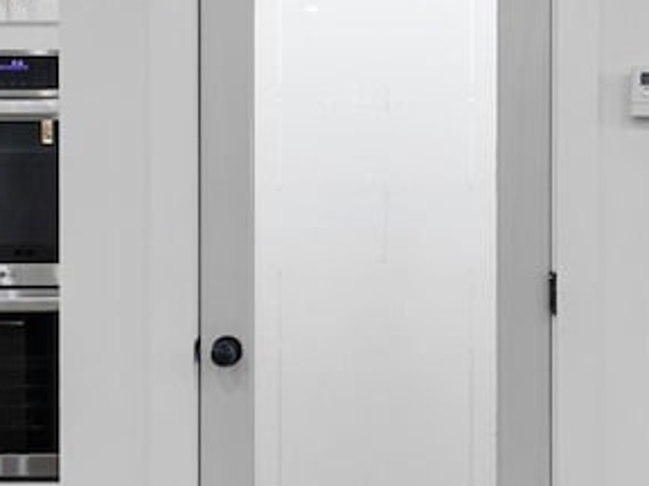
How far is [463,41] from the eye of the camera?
236cm

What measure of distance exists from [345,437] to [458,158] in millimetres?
687

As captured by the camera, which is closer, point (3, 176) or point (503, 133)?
point (503, 133)

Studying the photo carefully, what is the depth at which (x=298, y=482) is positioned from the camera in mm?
2401

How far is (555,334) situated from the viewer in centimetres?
236

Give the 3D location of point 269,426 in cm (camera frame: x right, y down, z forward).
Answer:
(-12, 42, 239)

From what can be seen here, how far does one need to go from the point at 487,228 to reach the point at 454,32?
1.48 feet

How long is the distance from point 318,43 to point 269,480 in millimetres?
997

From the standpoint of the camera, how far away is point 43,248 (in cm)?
336

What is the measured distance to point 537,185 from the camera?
2.36 meters

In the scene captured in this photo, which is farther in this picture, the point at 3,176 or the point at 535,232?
the point at 3,176

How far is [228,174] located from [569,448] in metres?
0.98

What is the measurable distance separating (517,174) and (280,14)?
643 mm

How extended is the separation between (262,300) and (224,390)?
0.72 feet

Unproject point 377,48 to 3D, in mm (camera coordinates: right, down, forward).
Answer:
(121, -440, 2369)

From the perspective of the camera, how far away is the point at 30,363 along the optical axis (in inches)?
132

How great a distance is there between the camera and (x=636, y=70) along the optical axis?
235 cm

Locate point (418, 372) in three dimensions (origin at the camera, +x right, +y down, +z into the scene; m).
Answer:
(0.21, 0.30, 2.39)

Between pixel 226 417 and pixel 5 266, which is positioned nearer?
pixel 226 417

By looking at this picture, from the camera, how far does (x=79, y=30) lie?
2348 mm

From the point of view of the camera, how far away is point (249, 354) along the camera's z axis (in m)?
2.38
